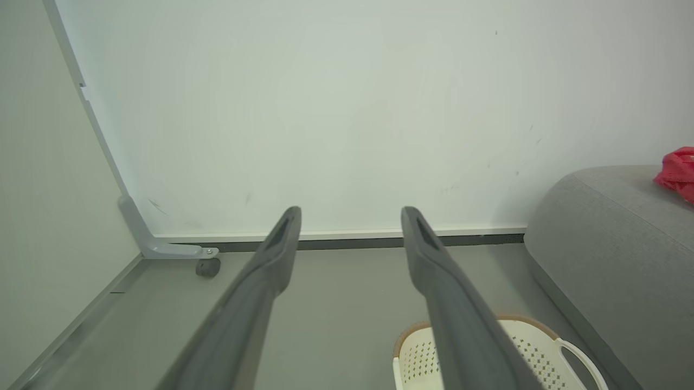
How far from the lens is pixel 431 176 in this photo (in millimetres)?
724

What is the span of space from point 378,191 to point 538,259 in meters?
0.436

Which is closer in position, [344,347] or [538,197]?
[344,347]

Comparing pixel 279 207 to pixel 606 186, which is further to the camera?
pixel 279 207

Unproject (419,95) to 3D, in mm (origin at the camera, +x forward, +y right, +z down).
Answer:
(620, 168, -263)

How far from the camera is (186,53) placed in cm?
55.8

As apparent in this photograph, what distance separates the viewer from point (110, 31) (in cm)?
52.6

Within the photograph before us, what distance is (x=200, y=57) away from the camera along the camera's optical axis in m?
0.563

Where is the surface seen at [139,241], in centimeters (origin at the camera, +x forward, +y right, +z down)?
(69.6, -57.6, 10.1)

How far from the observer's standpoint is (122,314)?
63.2 centimetres

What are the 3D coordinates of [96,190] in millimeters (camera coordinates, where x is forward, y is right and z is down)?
(581, -587, -34)

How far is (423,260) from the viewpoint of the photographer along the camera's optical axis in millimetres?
94

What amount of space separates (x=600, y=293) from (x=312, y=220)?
2.213 ft

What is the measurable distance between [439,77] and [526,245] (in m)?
0.486

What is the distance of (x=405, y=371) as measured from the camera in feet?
1.542

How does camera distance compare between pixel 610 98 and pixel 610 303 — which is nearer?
pixel 610 303

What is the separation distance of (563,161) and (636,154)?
23.0 cm

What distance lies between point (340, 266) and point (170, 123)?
0.585m

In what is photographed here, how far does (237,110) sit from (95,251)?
0.471m

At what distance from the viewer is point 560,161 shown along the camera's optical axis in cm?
71.5

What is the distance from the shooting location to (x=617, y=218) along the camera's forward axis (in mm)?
466
